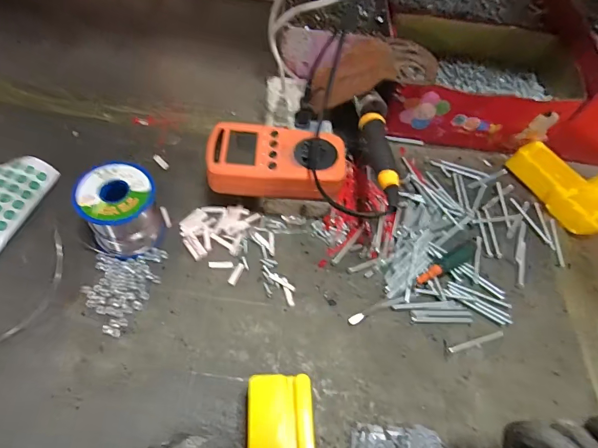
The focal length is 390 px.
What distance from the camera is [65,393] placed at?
284 mm

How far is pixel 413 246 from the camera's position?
396 millimetres

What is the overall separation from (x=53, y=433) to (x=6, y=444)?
0.102ft

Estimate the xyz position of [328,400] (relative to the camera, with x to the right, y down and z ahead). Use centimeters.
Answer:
(2.2, 14.2, 31.7)

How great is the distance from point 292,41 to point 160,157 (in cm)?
20.8

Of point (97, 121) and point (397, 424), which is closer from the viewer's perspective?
point (397, 424)

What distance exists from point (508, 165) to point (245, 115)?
32.1cm

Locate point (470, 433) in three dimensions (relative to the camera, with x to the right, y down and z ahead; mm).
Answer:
(133, 165, 320)

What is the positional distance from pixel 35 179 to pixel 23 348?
170 millimetres

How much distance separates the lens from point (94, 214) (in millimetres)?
302

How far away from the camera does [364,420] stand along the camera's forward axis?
0.313 metres

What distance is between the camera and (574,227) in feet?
1.461

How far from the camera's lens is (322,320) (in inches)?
13.83

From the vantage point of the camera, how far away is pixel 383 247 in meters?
0.397

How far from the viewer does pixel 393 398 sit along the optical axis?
326 mm

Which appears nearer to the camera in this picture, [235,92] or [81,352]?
[81,352]

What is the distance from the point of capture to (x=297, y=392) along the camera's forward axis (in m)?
0.265

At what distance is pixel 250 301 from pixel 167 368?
8.8cm

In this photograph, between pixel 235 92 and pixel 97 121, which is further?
pixel 235 92

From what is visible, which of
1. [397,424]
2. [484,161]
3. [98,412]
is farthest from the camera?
[484,161]

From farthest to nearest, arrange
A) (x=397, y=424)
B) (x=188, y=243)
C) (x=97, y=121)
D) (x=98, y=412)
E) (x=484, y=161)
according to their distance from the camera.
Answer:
(x=484, y=161)
(x=97, y=121)
(x=188, y=243)
(x=397, y=424)
(x=98, y=412)

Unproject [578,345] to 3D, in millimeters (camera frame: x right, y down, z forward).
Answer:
(252, 110, 378)

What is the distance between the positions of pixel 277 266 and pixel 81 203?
181 millimetres
